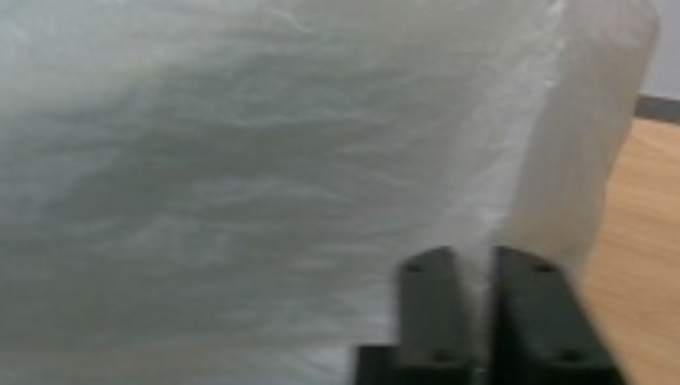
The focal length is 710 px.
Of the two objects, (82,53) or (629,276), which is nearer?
(82,53)

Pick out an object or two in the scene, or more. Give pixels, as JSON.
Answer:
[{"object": "film", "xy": [134, 124]}]

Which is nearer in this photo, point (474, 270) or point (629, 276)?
point (474, 270)

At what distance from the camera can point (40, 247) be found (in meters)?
0.136

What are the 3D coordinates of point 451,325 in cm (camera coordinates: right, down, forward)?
(1.4, 1.6, 8.4)

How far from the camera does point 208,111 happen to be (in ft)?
0.427

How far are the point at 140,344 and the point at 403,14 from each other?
83 millimetres

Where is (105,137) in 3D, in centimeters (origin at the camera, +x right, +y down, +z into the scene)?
(-4.1, -0.9, 13.0)

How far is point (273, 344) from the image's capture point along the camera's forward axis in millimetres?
142

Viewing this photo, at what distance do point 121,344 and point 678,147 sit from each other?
43.6 cm

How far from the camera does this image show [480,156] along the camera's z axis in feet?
0.398

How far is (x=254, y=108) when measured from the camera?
0.428ft

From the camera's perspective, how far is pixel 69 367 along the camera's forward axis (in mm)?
148

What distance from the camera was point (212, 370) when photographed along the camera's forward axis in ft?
0.475

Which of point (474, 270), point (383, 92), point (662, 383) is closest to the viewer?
point (474, 270)

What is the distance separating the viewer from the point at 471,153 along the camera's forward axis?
0.123 metres

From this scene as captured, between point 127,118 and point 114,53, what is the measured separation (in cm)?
1.3

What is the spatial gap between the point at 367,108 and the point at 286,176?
0.020 m
